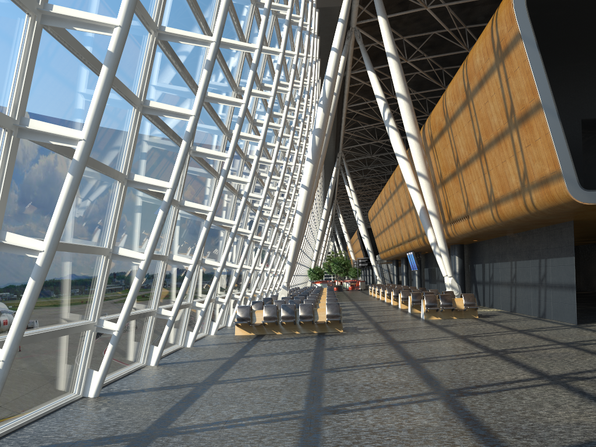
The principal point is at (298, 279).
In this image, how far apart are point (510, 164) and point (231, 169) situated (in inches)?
302

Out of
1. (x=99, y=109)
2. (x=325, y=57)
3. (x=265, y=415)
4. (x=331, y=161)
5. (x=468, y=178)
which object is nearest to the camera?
(x=99, y=109)

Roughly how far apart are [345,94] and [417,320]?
76.9 feet

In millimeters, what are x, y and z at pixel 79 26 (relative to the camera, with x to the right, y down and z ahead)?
(-2097, -2425, 4923)

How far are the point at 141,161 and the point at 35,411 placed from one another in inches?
159

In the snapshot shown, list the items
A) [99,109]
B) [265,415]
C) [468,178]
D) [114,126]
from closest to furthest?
[99,109], [265,415], [114,126], [468,178]

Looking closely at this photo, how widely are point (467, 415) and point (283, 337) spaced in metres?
8.70

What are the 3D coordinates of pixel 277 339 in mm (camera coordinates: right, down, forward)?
(-564, 1650, 14017)

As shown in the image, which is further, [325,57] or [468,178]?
[325,57]

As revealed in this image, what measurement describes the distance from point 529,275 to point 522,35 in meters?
9.21

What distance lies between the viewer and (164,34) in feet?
25.0

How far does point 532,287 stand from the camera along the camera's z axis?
17999 mm

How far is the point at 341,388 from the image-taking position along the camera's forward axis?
7.65 meters

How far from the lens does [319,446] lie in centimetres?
509

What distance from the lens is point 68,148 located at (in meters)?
5.91

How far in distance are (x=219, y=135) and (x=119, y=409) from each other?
774 cm

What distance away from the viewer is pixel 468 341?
1227 centimetres

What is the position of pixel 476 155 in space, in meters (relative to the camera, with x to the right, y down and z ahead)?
(5.66, -3.92, 16.28)

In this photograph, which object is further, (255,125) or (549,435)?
(255,125)

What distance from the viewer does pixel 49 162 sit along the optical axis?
5730mm

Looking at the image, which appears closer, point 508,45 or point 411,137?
point 508,45

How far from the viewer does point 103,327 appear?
300 inches

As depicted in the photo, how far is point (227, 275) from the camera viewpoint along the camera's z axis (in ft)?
56.7
